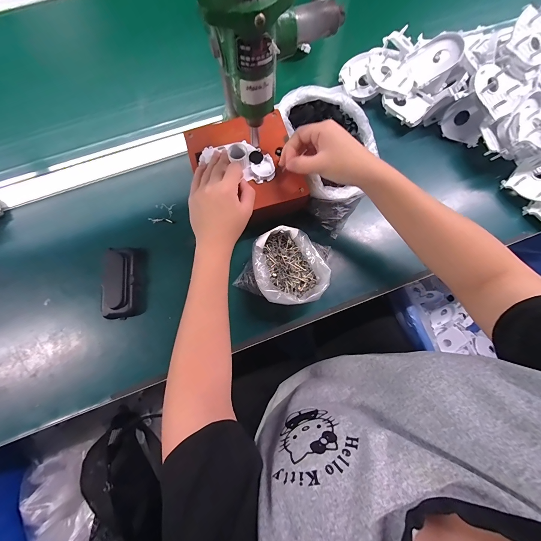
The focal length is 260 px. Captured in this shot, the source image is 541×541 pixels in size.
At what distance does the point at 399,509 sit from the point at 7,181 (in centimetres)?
67.5

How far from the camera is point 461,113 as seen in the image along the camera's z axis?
0.443 metres

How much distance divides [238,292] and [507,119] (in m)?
0.510

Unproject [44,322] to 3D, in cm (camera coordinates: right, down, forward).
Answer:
(-33.9, 7.8, 39.2)

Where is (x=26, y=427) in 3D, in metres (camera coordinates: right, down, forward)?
(-0.335, 0.214, 0.357)

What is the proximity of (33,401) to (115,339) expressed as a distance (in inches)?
4.95

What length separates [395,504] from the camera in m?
0.202

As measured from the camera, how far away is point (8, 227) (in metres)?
0.424

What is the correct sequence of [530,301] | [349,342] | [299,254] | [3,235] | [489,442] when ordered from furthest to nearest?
[349,342], [3,235], [299,254], [530,301], [489,442]

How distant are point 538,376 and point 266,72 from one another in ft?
1.161

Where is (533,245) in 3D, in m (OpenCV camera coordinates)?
(0.624, -0.058, 0.619)

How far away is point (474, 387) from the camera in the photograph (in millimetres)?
237

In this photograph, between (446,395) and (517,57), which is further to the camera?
(517,57)

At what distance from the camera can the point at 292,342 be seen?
22.83 inches

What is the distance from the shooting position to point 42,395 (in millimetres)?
365

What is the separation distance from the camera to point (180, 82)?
0.496 metres

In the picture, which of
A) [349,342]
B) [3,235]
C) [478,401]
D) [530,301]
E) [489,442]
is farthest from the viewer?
[349,342]

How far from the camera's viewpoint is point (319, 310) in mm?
408

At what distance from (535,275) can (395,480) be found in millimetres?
271

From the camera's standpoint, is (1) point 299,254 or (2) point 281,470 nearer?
(2) point 281,470

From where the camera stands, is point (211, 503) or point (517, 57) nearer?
point (211, 503)

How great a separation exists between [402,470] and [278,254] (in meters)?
0.269

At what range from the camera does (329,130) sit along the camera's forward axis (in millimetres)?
304
